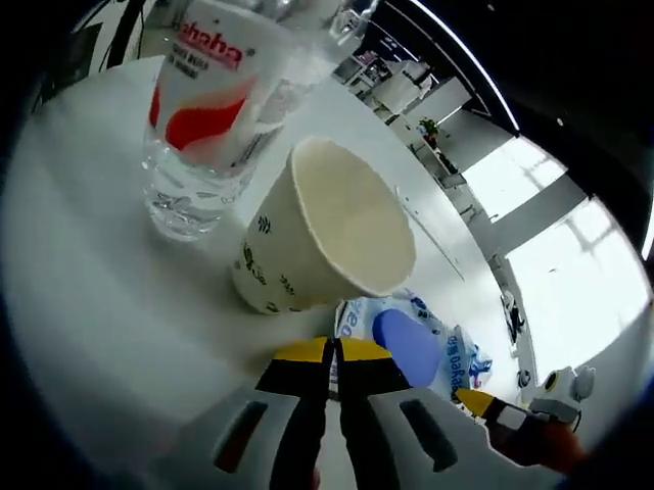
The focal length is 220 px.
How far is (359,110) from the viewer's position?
0.580 m

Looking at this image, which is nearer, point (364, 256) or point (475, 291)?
point (364, 256)

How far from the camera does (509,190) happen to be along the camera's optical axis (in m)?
2.678

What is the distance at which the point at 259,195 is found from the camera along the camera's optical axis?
15.7cm

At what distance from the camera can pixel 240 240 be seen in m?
0.129

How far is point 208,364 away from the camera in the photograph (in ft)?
0.266

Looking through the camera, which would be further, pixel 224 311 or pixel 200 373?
pixel 224 311

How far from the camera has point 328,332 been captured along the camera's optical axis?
14.0 centimetres

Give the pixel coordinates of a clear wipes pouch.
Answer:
(413,343)

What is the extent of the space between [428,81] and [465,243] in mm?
2210

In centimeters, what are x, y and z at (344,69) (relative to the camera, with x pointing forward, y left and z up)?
(175.4, -12.0, 185.6)

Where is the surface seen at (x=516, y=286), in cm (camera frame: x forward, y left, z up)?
(188.7, -223.2, -52.3)

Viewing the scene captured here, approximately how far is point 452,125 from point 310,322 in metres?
6.892

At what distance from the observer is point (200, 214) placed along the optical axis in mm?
85

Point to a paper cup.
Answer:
(321, 230)

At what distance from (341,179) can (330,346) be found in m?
0.088

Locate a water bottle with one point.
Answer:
(221, 97)

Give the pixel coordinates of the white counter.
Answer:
(92, 306)

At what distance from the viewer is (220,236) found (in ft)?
0.394

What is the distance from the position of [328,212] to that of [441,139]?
6.433 metres

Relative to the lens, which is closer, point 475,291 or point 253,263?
point 253,263
